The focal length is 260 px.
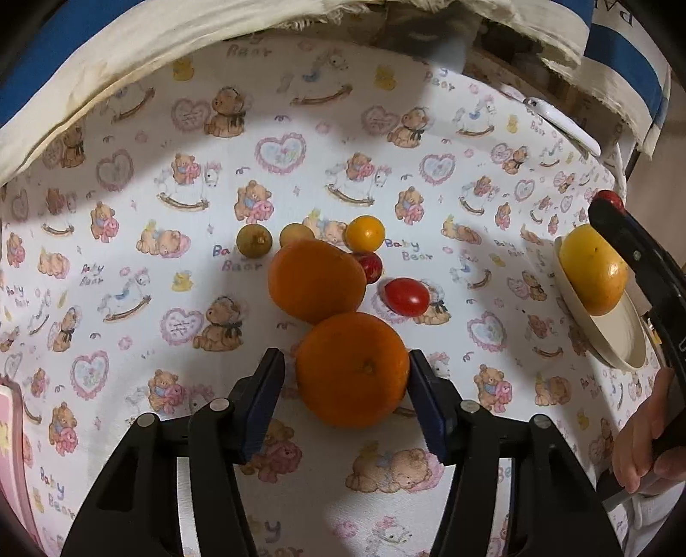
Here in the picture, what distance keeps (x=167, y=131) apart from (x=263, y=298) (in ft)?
0.440

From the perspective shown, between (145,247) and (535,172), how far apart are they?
0.385m

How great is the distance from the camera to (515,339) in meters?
0.160

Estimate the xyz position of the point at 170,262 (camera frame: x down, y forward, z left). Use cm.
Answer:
(-1.6, 15.9, 12.1)

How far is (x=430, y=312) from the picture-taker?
0.165 metres

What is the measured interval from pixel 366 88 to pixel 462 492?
0.200 meters

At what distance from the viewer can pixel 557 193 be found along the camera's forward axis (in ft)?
0.815

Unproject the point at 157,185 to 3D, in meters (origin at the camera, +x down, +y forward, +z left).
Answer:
(-0.073, 0.147, 0.134)

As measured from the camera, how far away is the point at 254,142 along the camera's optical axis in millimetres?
153

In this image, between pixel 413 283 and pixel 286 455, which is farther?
pixel 413 283

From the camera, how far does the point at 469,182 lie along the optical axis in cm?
21.6

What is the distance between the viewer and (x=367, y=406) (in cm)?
8.9

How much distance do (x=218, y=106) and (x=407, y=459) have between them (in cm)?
22.6

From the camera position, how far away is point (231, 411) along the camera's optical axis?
6.6cm

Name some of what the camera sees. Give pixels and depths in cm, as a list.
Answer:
- bear-print cloth (129, 300): 13.3 cm

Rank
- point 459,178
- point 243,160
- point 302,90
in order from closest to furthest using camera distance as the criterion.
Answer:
point 302,90
point 243,160
point 459,178

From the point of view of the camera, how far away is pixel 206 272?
6.25 inches

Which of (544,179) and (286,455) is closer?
(286,455)
